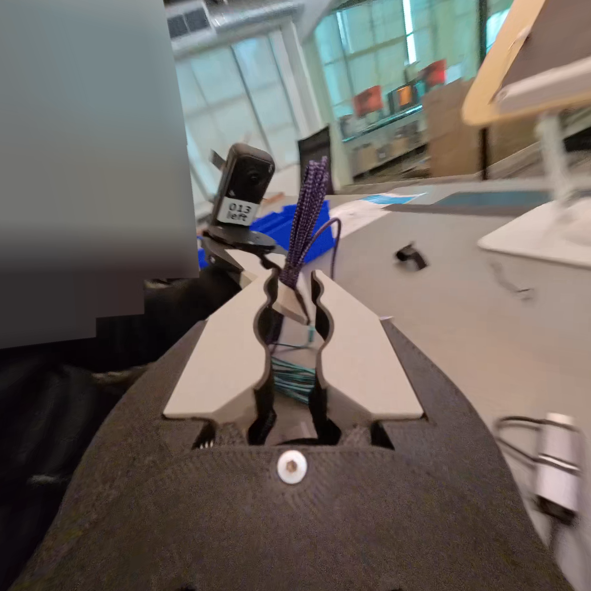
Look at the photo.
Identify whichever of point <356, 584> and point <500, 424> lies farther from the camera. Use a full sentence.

Out of point <356, 584> and point <500, 424>, the one further from the camera is point <500, 424>.

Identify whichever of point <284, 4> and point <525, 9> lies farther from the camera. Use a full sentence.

Out of point <284, 4> and point <525, 9>, the one further from the camera is point <284, 4>.

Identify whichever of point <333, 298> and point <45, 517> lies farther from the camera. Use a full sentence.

Out of point <333, 298> and point <45, 517>, the one further from the camera is point <45, 517>.

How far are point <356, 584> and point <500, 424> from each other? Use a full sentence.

Between point <356, 584> and point <500, 424>, the distance is 0.193 m.

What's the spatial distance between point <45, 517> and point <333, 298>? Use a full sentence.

In the real scene, point <45, 517> and point <333, 298> are separated by 0.283 m, point to point.

